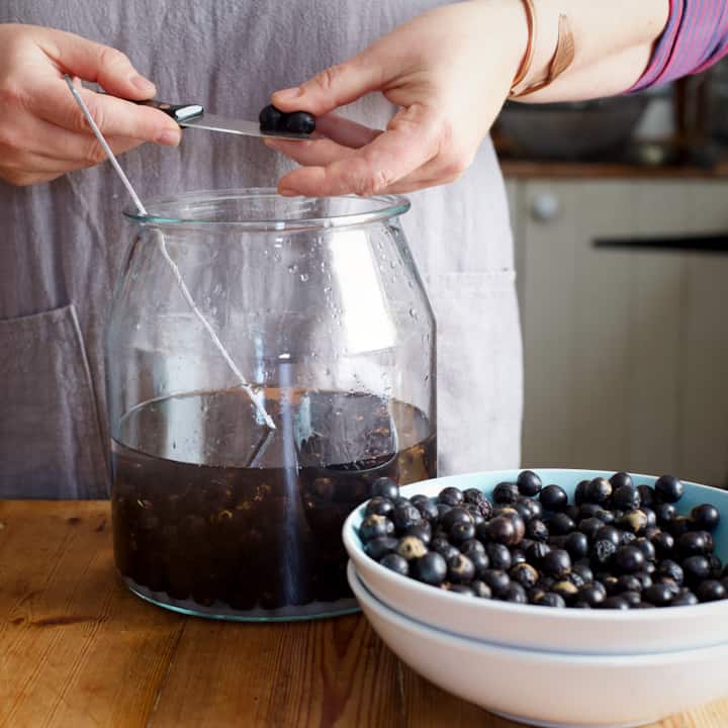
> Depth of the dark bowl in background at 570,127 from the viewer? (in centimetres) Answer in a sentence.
From the lens, the dark bowl in background at 570,127 is about 248.2 centimetres away.
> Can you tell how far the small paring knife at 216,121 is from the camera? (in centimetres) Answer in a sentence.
The small paring knife at 216,121 has a depth from the camera of 106.7 centimetres.
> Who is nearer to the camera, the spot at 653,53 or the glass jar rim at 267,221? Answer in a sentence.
Weighing the spot at 653,53 against the glass jar rim at 267,221 for camera distance, the nearer is the glass jar rim at 267,221.
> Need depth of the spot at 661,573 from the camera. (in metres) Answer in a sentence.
Measured from the camera, the spot at 661,573 is 0.909 metres away.
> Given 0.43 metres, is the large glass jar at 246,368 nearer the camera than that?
No.
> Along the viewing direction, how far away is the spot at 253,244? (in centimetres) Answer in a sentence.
Measured from the camera, the spot at 253,244 is 103.3 centimetres away.
